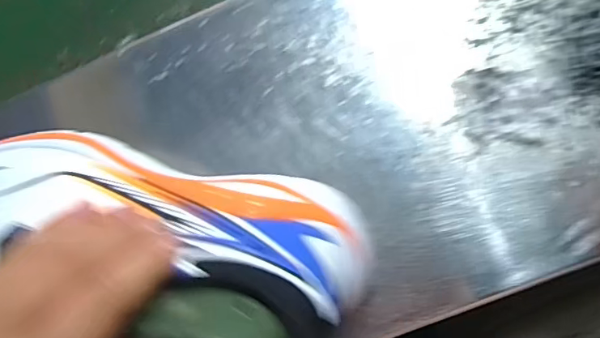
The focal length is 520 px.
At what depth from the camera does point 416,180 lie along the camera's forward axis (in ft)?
1.019

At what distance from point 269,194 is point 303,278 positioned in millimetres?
56

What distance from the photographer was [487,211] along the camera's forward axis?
0.307 metres

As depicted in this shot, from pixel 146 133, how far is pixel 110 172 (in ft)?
0.235

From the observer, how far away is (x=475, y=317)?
458 mm

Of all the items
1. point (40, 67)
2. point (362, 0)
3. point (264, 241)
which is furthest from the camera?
point (40, 67)

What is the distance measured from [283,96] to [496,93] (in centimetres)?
12.9

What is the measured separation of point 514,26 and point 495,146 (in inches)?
2.85

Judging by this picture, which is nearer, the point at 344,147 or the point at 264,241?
the point at 264,241

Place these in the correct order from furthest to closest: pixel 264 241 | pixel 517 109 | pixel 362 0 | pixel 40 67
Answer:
1. pixel 40 67
2. pixel 362 0
3. pixel 517 109
4. pixel 264 241

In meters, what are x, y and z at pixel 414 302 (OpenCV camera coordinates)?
(0.071, 0.082, 0.307)

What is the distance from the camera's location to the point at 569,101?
0.968 feet

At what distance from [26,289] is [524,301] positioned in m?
0.403

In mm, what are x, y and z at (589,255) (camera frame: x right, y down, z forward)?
(174, 52, 295)

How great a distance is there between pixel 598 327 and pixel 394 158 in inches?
10.91

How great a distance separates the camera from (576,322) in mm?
430

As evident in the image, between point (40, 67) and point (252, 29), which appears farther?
point (40, 67)

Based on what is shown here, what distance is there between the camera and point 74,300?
0.190 meters

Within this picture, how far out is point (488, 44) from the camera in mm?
307

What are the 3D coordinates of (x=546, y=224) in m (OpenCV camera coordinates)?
(0.150, 0.034, 0.300)

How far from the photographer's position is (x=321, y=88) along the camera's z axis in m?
0.327

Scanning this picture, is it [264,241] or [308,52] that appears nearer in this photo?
[264,241]

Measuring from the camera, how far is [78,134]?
0.996 feet
